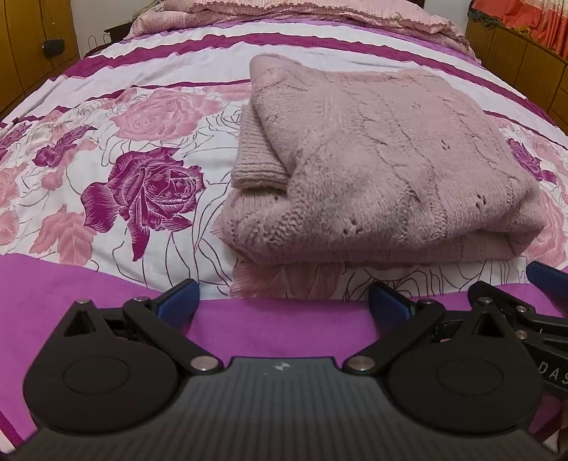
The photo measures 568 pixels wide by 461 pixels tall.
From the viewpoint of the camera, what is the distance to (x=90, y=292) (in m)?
0.118

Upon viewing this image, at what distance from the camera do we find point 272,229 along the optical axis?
0.102 metres

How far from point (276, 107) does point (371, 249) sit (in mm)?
92

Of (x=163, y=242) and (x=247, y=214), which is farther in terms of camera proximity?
(x=163, y=242)

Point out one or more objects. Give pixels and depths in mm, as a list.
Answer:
- flowered bedspread (141, 184): 170 mm
- dusty pink knitted sweater (376, 166): 121 mm
- ribbed cuff (258, 166): 122 mm

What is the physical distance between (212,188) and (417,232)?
0.421ft

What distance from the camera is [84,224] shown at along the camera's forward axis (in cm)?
14.0

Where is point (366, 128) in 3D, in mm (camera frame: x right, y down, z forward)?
(48, -55, 143)

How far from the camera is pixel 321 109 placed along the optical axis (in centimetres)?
14.8

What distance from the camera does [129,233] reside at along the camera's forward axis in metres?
0.147

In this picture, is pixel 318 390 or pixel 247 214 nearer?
pixel 318 390

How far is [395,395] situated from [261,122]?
14.1cm

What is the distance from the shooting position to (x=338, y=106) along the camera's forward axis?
0.157m

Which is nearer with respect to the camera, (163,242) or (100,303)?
(100,303)

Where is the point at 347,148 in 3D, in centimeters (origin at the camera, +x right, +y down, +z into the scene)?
(3.1, -3.6, 12.4)

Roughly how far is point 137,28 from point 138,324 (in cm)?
126.4

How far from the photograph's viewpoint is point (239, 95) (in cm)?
26.9

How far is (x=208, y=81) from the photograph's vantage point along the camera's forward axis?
1.004 ft
